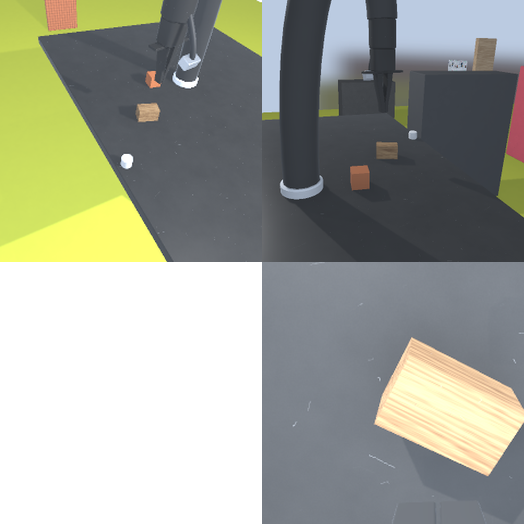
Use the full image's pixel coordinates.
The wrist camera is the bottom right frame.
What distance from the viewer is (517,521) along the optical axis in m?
0.25

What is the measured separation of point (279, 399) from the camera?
0.760ft

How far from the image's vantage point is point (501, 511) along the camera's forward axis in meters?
0.25

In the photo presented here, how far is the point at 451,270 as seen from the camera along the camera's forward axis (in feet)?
0.66

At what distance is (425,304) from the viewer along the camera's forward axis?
8.21 inches

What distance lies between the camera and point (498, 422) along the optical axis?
18.6cm

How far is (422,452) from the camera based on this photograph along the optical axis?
0.777ft

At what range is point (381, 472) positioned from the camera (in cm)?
24.3

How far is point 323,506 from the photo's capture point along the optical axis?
0.833 feet
